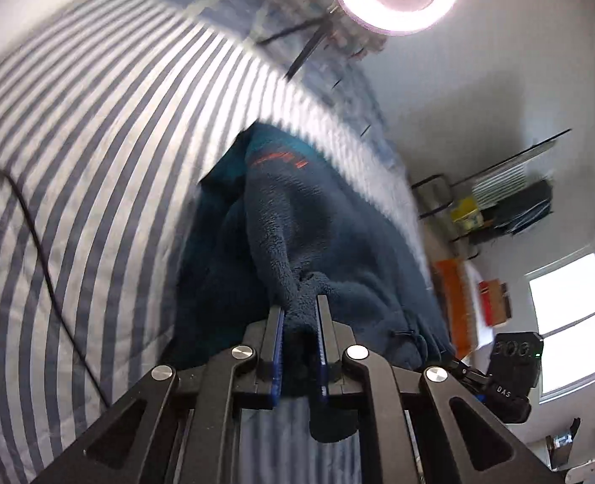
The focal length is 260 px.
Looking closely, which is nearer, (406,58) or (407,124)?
(406,58)

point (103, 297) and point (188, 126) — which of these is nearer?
point (103, 297)

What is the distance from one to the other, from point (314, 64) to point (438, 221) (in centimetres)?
239.4

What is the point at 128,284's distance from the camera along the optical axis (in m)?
0.170

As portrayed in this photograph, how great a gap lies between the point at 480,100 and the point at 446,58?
1.541 ft

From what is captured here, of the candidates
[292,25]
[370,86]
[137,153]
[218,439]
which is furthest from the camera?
[370,86]

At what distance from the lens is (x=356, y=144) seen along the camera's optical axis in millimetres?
638

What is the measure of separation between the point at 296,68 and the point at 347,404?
1.865 ft

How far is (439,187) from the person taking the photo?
80.27 inches

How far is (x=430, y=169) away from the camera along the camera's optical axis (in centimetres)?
211.5

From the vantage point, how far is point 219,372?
64 mm

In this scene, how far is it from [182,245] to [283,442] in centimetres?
22.3

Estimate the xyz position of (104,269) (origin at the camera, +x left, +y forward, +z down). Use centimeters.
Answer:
(14.7, 15.9, 2.2)

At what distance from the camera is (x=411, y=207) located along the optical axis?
2.672 feet

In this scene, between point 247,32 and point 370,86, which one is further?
point 370,86

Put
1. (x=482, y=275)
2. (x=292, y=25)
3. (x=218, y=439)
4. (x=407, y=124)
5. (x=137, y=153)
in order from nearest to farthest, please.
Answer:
(x=218, y=439)
(x=137, y=153)
(x=292, y=25)
(x=407, y=124)
(x=482, y=275)

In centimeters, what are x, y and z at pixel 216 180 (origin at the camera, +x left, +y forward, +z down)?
(7.3, 22.1, -5.5)

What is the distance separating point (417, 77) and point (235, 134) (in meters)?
1.668

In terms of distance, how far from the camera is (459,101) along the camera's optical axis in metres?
1.434

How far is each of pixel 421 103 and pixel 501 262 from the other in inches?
87.63

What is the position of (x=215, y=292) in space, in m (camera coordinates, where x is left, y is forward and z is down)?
(0.049, 0.148, 0.030)

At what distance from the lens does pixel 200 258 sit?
0.206 m

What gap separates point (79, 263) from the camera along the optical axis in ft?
0.472
